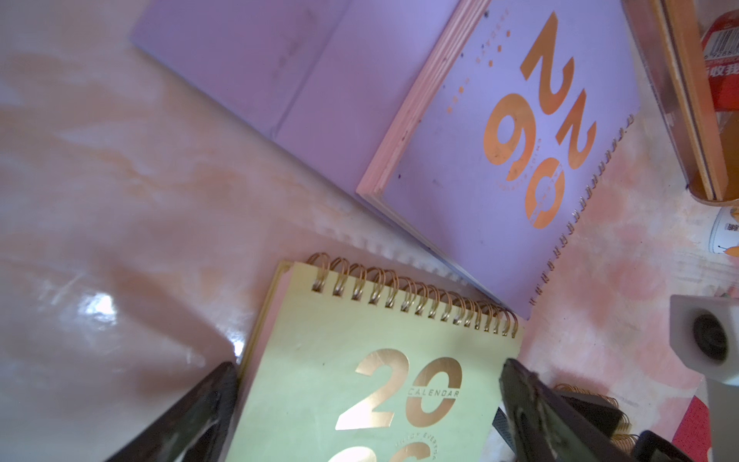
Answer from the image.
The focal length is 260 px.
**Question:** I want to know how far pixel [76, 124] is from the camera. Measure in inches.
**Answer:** around 2.6 inches

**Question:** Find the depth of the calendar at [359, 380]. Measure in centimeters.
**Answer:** around 10.8 centimeters

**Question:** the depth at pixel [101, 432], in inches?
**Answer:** around 3.3 inches

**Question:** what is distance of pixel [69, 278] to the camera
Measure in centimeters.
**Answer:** around 7.2 centimeters

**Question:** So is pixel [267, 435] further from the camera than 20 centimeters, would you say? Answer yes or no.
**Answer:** no

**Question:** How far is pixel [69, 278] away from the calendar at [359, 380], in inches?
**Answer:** around 3.9 inches

